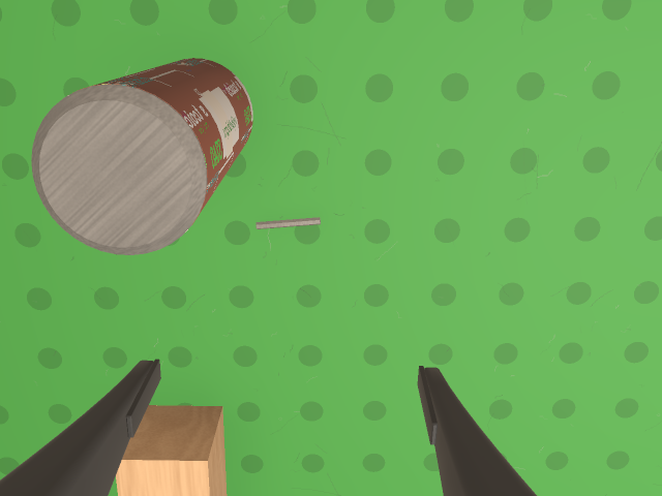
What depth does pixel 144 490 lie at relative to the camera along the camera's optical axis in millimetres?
335

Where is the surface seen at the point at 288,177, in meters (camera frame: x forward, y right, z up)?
(0.329, -0.022, 0.036)

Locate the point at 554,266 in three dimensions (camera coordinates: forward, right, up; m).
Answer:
(0.346, 0.120, -0.010)

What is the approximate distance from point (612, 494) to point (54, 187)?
1.215ft

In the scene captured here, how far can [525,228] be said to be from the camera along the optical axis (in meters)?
0.338

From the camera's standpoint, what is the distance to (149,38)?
306 mm

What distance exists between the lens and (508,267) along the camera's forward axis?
346 millimetres

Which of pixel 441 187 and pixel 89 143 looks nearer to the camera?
pixel 89 143

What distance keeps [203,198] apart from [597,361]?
26.6 cm

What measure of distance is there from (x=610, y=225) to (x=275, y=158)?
179mm

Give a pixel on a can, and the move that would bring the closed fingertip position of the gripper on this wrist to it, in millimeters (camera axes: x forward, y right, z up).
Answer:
(141, 154), offset (18, -45, 61)

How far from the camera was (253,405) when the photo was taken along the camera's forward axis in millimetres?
375

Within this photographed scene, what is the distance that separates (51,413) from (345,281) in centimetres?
19.2

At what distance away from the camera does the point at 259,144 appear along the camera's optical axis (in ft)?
1.059

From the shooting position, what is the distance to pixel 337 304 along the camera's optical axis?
1.158 feet

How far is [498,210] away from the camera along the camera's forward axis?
335 mm

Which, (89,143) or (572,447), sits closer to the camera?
(89,143)

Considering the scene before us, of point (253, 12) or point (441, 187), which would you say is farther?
point (441, 187)
